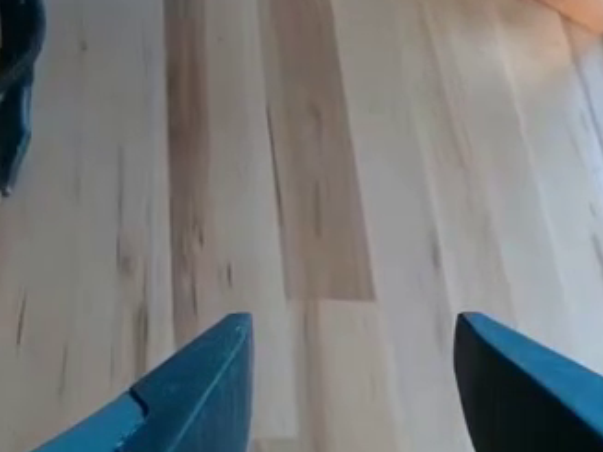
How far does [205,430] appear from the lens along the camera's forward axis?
2.79 inches

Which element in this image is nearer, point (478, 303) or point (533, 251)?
point (478, 303)

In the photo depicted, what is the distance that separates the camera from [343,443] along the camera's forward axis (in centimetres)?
21.4

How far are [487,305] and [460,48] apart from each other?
159 mm

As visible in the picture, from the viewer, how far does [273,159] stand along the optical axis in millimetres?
244

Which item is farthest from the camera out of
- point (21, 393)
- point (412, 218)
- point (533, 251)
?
point (533, 251)

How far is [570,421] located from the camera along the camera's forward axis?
68 millimetres

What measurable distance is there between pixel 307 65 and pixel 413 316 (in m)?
0.12

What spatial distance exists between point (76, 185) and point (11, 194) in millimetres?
20

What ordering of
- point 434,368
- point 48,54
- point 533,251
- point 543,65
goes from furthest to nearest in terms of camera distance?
1. point 543,65
2. point 533,251
3. point 434,368
4. point 48,54

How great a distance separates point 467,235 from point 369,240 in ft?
0.21

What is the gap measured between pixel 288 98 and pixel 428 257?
0.314 feet

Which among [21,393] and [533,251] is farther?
[533,251]

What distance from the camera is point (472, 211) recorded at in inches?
12.00

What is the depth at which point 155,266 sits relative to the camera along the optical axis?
7.86 inches

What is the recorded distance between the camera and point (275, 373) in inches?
8.25

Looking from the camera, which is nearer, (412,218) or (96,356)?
(96,356)

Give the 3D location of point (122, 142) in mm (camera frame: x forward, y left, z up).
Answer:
(209, 62, 29)

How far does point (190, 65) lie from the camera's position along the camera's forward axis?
238 mm

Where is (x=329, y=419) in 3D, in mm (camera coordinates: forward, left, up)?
(214, -10, -70)

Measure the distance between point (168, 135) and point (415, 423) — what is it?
147 millimetres

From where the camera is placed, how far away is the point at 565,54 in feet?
1.41

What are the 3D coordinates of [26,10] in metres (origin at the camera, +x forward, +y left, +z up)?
(0.191, 0.087, 0.069)
